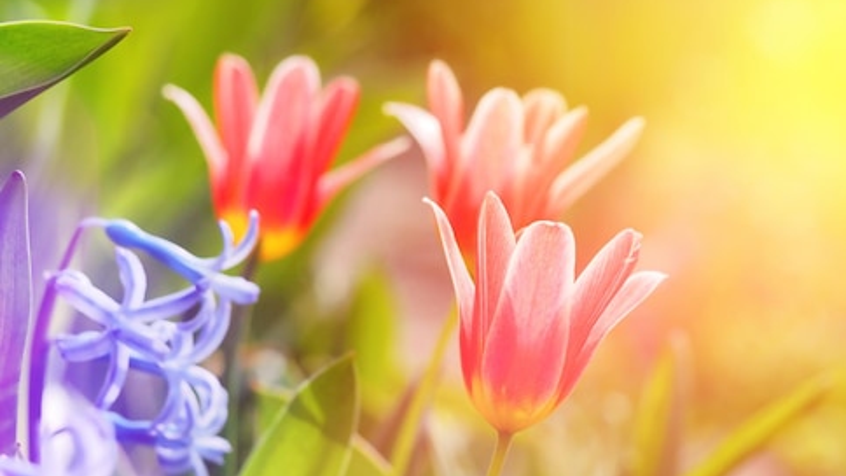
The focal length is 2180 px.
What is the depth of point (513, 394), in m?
0.528
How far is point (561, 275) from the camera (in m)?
0.519
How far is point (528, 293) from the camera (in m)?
0.521
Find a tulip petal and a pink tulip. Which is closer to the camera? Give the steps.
Tulip petal: at (530, 328), depth ≈ 52.4 cm
Pink tulip: at (506, 151), depth ≈ 64.1 cm
Compare the depths: 52.4 < 64.1
Closer: tulip petal
